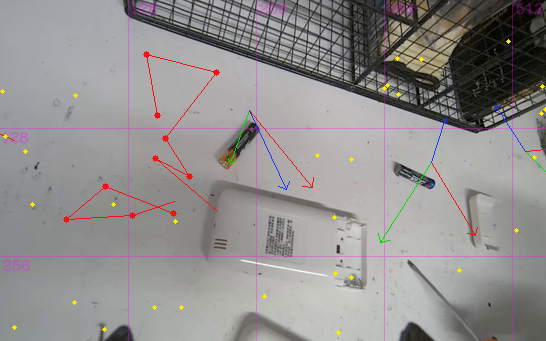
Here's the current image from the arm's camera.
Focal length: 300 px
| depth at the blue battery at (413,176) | 11.8 inches |
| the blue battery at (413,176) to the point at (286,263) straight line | 6.4 inches |
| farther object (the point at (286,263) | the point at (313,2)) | the point at (313,2) |
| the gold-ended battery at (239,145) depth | 9.4 inches |
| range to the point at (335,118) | 11.7 inches |
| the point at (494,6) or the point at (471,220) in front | the point at (494,6) |
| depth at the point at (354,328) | 9.5 inches |
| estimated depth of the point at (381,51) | 11.1 inches |
